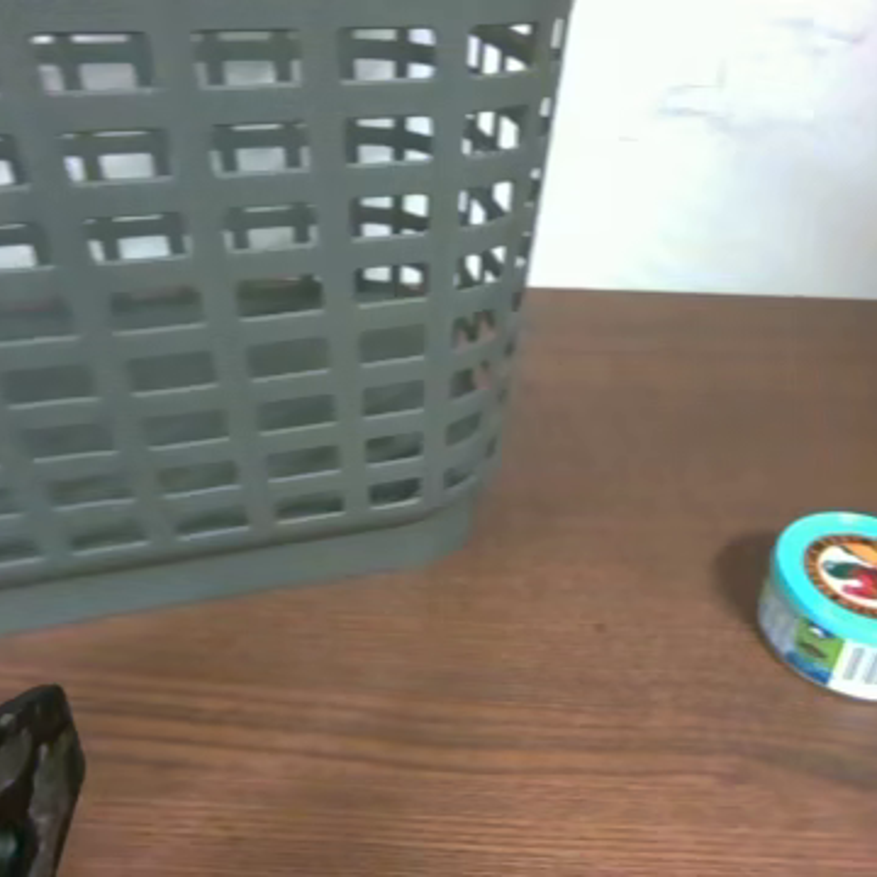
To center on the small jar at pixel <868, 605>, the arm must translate right.
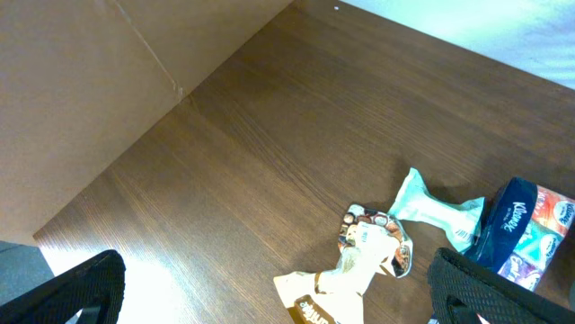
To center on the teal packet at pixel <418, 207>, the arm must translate right.
